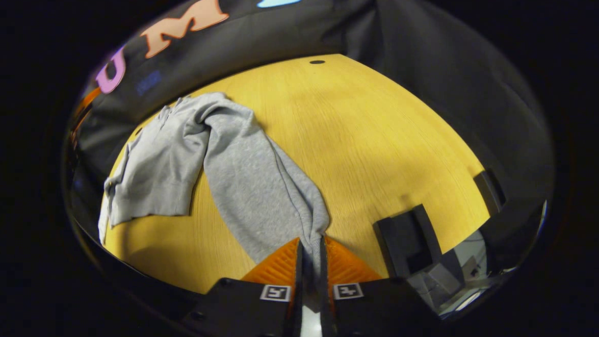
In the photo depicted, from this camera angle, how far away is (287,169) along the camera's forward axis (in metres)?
0.200

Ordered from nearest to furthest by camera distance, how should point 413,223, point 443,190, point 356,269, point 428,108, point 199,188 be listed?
point 356,269 < point 413,223 < point 443,190 < point 199,188 < point 428,108

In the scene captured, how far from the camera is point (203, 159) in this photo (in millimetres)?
235

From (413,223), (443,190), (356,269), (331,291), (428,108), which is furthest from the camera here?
(428,108)

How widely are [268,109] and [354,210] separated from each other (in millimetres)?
259

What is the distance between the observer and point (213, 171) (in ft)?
0.702

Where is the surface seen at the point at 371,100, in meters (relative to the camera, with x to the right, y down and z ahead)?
(0.142, -0.156, 0.278)

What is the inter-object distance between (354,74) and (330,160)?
35.7cm

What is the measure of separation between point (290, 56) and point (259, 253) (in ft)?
2.442

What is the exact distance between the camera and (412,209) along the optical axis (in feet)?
0.443

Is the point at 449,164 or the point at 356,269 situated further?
the point at 449,164

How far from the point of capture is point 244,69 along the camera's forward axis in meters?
0.545

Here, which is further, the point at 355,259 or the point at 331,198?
the point at 331,198

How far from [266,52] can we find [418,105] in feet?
1.958

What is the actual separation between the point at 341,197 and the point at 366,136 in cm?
11.4

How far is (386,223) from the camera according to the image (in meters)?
0.132

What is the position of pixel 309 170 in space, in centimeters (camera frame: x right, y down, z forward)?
(1.2, 0.2, 20.0)

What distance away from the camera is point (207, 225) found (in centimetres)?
17.3

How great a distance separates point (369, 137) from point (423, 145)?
90 millimetres

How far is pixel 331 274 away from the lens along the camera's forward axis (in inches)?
3.17

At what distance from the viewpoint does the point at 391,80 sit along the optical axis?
334mm

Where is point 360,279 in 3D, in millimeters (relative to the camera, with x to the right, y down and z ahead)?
(35, 75, 71)

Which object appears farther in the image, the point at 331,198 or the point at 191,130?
the point at 191,130
